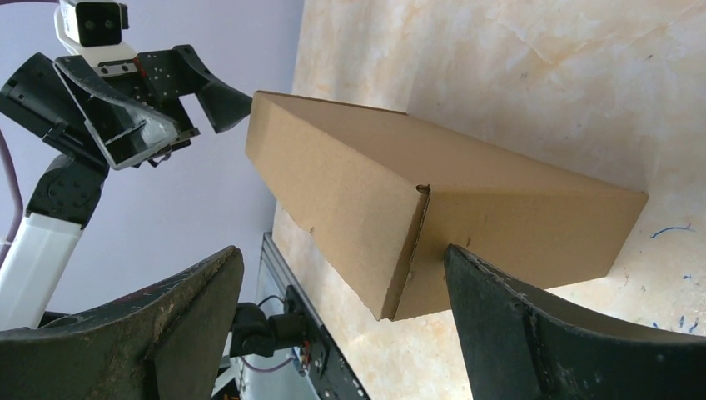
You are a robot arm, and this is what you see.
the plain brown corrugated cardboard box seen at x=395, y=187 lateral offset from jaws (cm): 2.1 to the right
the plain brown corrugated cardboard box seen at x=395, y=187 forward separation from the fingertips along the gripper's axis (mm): 17
